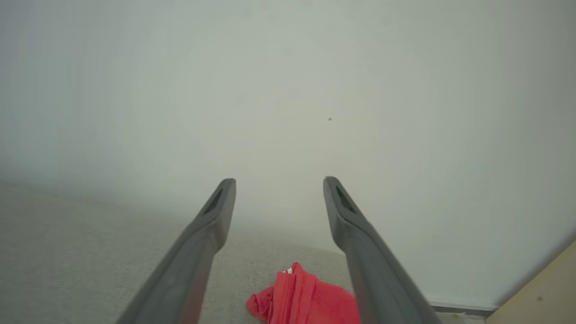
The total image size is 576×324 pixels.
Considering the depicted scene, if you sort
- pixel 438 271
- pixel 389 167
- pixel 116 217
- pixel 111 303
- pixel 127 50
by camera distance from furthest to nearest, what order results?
pixel 438 271 > pixel 389 167 > pixel 127 50 > pixel 116 217 > pixel 111 303

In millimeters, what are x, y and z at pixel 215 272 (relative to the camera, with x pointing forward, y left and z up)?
(288, 95, -124)

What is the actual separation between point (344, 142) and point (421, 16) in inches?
9.53

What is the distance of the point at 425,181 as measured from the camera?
1.620 ft

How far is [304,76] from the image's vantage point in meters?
0.392

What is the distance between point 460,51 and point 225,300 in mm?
546

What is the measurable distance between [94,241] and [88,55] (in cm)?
31.5

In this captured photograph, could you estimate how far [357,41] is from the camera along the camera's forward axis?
371mm

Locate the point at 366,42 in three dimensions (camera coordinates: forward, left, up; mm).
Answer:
(372, -133, 233)

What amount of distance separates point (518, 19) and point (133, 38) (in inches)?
26.00

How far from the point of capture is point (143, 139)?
1.391 ft

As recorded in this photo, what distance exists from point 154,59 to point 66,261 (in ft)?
1.064

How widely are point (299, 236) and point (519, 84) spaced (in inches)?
21.68

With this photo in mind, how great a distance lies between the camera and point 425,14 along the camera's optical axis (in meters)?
0.355

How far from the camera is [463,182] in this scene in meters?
0.499

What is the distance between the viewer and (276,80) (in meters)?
0.393

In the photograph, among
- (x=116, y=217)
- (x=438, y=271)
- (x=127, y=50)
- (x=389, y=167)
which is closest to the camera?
(x=116, y=217)

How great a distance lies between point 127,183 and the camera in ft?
1.515

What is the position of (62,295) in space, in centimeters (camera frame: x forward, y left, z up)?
(20.4, 22.1, -11.5)

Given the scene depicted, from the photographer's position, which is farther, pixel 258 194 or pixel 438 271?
pixel 438 271

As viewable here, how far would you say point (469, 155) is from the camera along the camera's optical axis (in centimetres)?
47.0

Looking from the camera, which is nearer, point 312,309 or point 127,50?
point 312,309
